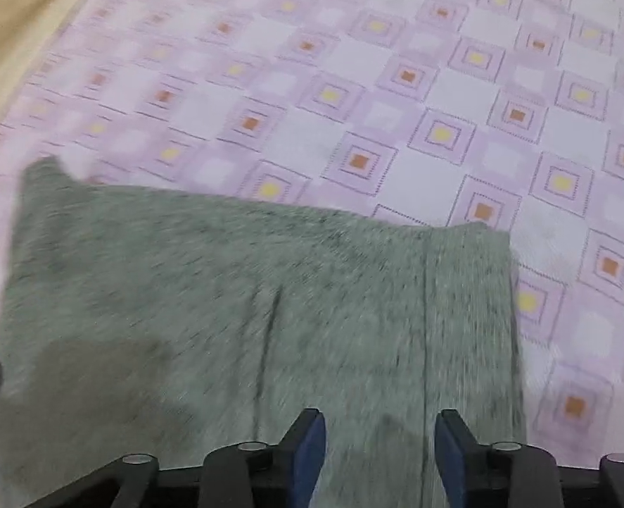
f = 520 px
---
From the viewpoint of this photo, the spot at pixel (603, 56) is 0.321 m away.
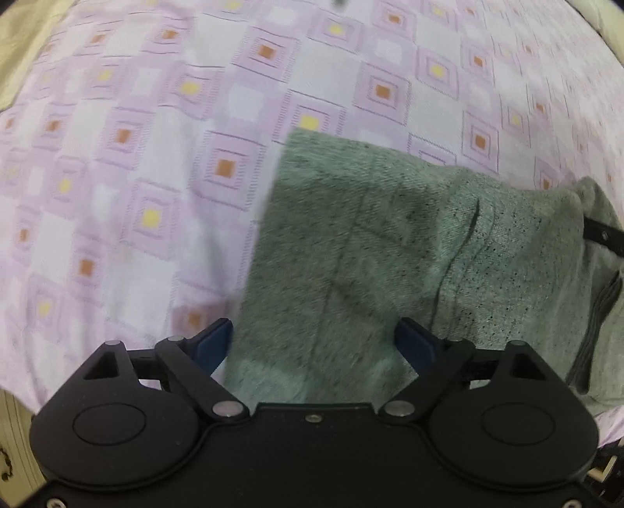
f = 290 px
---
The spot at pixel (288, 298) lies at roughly 0.145 m from the camera.
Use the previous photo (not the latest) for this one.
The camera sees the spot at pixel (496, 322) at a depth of 0.208 m.
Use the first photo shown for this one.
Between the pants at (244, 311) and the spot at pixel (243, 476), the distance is 0.142 m.
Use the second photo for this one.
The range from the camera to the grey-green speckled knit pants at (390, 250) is 0.152 m.
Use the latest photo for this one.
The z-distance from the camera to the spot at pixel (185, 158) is 0.163 m.
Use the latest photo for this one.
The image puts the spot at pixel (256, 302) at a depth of 0.143 m.
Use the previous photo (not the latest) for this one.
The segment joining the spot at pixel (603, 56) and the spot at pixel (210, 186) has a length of 0.289 m.
